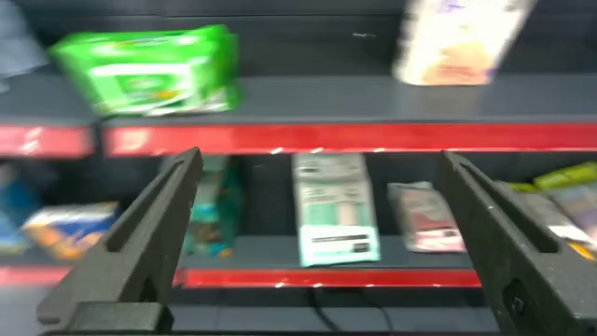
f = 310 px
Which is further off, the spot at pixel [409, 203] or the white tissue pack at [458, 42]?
Between the spot at pixel [409, 203] and the white tissue pack at [458, 42], the greater distance from the camera belongs to the spot at pixel [409, 203].
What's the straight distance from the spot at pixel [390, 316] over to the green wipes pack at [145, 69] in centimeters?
The distance from the spot at pixel [390, 316] to the green wipes pack at [145, 69] is 99 centimetres.
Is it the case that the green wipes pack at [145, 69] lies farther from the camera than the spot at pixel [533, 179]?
no
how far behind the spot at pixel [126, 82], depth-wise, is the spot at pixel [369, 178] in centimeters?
Along the viewing axis, the spot at pixel [369, 178] lies beyond the spot at pixel [126, 82] by 47 centimetres.
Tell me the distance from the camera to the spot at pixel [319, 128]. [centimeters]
From the viewpoint of this photo, the spot at pixel [319, 128] is 42 centimetres away.
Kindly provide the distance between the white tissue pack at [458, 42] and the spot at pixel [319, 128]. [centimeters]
The Euclidean distance from the white tissue pack at [458, 42] to the spot at pixel [319, 128] measures 25 centimetres.
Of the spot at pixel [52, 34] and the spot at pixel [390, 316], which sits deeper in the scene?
As for the spot at pixel [52, 34] and the spot at pixel [390, 316], the farther away is the spot at pixel [390, 316].
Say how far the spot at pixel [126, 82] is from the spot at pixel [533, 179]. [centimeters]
The spot at pixel [533, 179] lies at a distance from the spot at pixel [126, 82] of about 108 centimetres.
